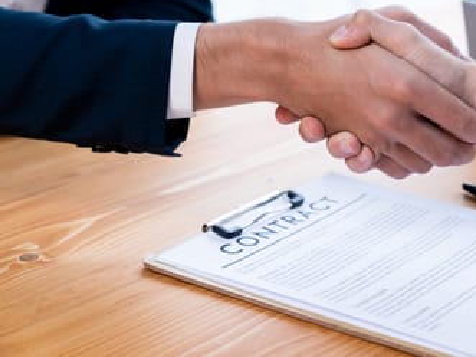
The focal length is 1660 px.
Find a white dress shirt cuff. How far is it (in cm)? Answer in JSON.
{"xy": [181, 72], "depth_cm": 125.3}
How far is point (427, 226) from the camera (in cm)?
112.2
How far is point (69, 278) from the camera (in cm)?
106.3
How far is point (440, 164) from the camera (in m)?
1.246
